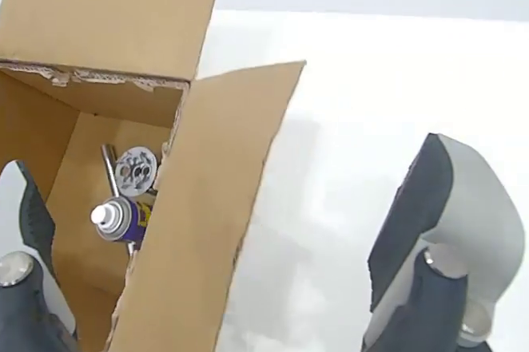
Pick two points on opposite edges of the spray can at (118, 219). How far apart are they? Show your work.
True size ~ 4.0 cm
Edges: (112, 240), (125, 198)
Apparent size = sqrt((125 - 112)**2 + (240 - 198)**2) = 44 px
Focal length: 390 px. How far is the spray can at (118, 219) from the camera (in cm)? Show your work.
Distance from the camera = focal length * true size / apparent size = 390 * 4.0 / 44 = 35.5 cm
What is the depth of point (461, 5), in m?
1.017
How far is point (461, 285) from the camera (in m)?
0.069
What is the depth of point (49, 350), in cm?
6.6
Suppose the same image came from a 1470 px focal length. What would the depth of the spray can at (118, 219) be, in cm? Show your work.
Distance from the camera = focal length * true size / apparent size = 1470 * 4.0 / 44 = 133.6 cm
